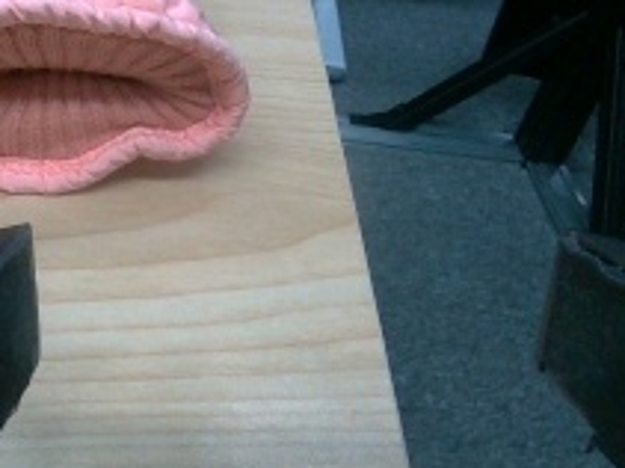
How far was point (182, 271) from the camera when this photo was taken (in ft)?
0.527

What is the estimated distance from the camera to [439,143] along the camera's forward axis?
51.72 inches

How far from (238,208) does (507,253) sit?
1012 millimetres

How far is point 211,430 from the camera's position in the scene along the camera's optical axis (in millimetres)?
132

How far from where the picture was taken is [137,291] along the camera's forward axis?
0.153m

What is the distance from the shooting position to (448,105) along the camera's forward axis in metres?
1.277

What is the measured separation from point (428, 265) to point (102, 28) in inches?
37.59

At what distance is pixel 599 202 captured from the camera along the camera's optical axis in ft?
3.738

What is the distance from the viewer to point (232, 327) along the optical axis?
0.152 m

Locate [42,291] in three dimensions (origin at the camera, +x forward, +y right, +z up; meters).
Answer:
(0.147, -0.064, -0.014)

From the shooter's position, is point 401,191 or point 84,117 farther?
point 401,191

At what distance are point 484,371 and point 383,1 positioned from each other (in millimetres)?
1199

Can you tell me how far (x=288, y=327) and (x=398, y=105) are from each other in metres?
1.192

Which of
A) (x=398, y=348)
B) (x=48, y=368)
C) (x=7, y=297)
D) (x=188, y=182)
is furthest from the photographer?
(x=398, y=348)

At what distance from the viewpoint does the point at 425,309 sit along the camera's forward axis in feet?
3.254

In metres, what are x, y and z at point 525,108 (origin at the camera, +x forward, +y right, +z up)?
(1.472, 0.457, 0.274)

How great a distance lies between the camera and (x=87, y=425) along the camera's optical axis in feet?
0.412

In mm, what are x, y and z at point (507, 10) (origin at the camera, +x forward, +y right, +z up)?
(1248, 357, 415)

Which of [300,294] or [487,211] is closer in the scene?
[300,294]

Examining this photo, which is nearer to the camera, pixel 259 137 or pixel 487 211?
pixel 259 137

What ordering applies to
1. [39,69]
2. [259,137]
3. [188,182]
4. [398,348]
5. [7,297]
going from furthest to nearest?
[398,348]
[259,137]
[188,182]
[39,69]
[7,297]

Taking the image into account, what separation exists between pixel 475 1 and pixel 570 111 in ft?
2.594

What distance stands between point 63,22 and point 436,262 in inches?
38.39
